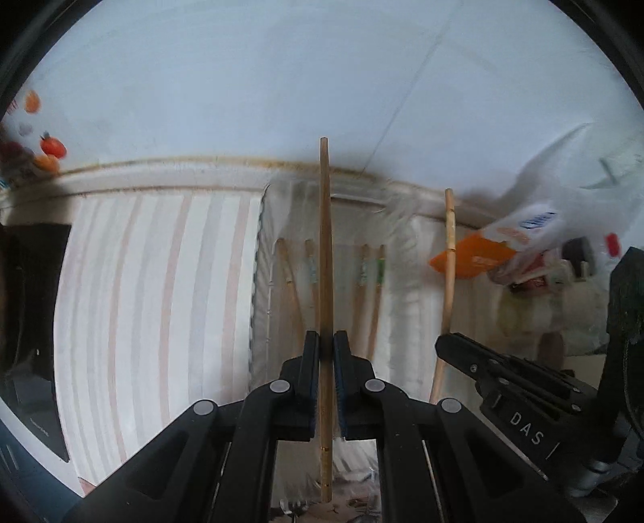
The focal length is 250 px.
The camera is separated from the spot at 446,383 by 28 centimetres.
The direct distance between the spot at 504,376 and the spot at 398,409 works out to 13 centimetres.
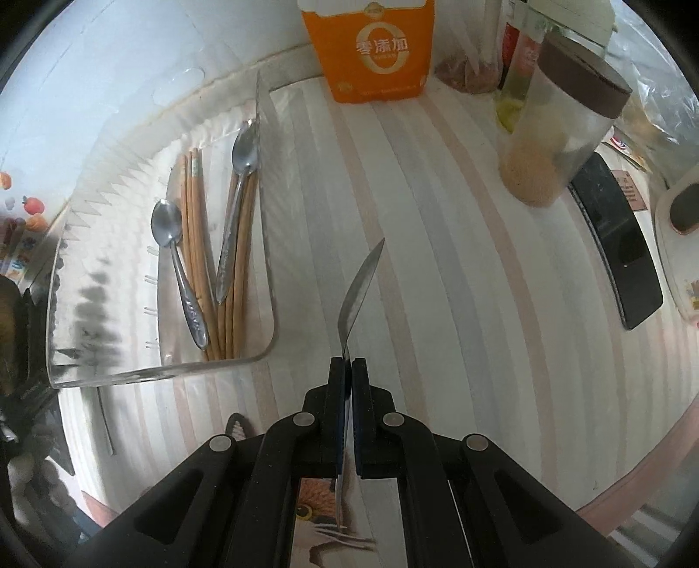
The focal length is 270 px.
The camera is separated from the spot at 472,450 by 6 centimetres.
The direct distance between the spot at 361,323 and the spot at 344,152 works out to 14 centimetres.
